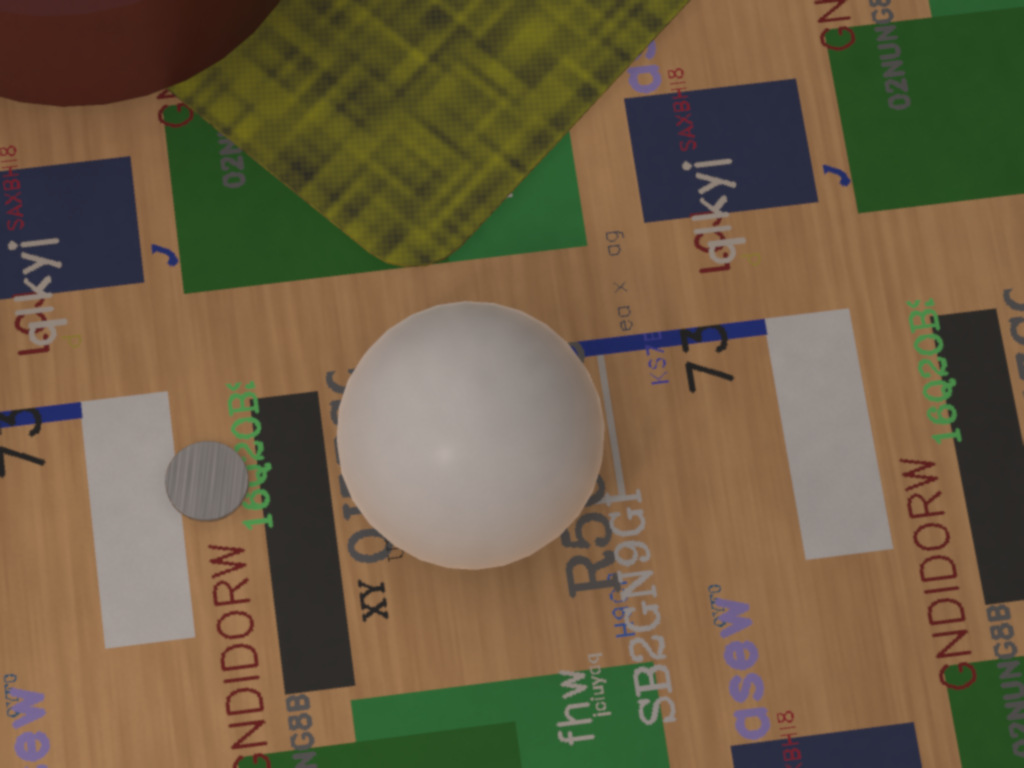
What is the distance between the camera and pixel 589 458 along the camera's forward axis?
742 mm

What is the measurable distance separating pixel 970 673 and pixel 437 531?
127 millimetres

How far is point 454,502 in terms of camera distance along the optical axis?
72.9 cm

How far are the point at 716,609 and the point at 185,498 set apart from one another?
12.1 cm

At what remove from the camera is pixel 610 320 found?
0.796 metres

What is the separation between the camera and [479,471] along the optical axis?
2.383ft

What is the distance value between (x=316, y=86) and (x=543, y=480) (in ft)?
0.432

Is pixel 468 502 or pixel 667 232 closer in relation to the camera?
pixel 468 502

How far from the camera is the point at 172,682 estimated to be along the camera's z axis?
76.4 centimetres

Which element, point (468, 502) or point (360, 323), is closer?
point (468, 502)

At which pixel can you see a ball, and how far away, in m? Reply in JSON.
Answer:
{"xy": [470, 435], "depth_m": 0.725}

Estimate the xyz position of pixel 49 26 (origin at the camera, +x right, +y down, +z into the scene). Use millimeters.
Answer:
(-102, -79, 769)

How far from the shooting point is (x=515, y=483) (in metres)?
0.729

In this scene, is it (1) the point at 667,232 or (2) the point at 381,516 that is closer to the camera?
(2) the point at 381,516

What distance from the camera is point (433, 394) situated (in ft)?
2.387

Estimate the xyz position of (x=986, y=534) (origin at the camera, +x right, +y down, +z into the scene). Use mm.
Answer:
(107, 34, 780)

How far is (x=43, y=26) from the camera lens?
0.769 m

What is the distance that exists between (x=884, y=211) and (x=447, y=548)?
0.143 m
